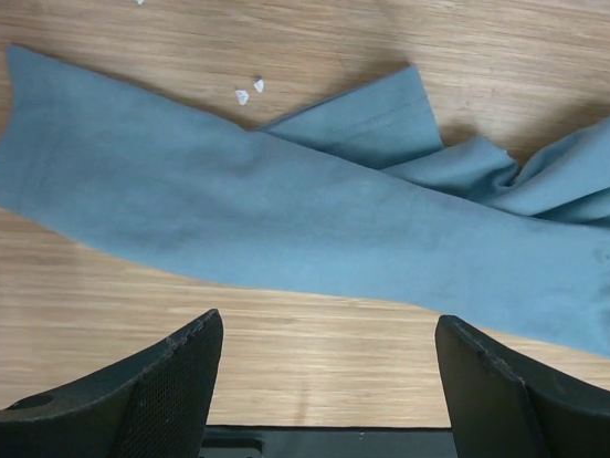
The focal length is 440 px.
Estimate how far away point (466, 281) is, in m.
0.268
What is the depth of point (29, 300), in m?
0.278
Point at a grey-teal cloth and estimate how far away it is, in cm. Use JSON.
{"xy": [345, 198], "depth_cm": 22.3}
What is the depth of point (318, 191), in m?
0.223
